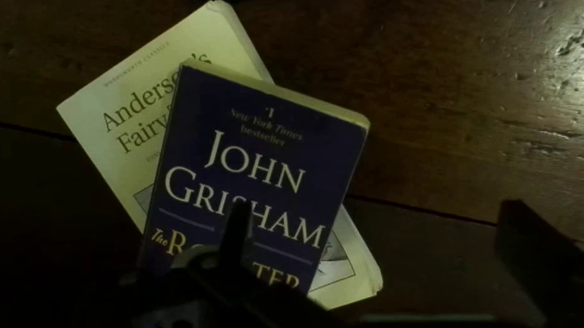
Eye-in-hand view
Operator: Where along the depth axis is pixel (440, 199), counting from the camera in m?
Robot: 0.294 meters, roughly.
Operator: Give an estimate of the distance between pixel (22, 229) and pixel (337, 181). In m, please.
Robot: My estimate is 0.259 meters.
Operator: What is the depth value of pixel (337, 181) in m?
Robot: 0.245 meters, roughly.
Operator: Tell me how far into the scene pixel (479, 230) sits, measured from the camera. In m, please.
Robot: It's roughly 0.293 meters from the lens.
Operator: quick check: pixel (22, 229) or pixel (503, 143) closer to cam?
Robot: pixel (503, 143)
Operator: what's the real distance pixel (440, 199) to pixel (503, 143)
In m, please.
Robot: Estimated: 0.051 meters.
